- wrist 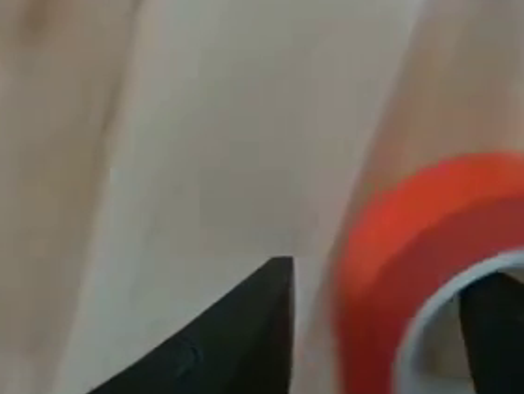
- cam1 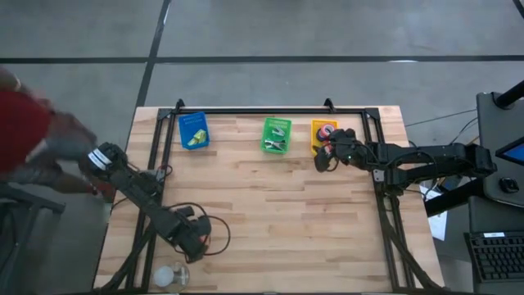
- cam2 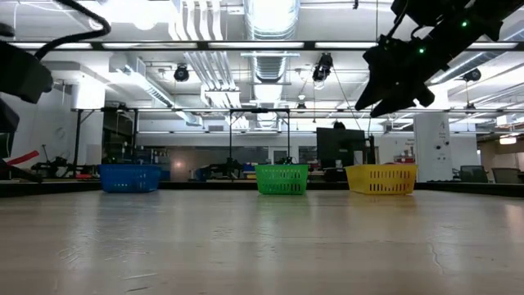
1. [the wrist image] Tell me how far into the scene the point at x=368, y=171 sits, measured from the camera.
From the lens, the point at x=368, y=171 is about 5 inches away.
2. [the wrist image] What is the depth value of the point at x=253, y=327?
The point at x=253, y=327 is at a depth of 3 inches.
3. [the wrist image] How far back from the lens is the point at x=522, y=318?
The photo places the point at x=522, y=318 at a depth of 3 inches.
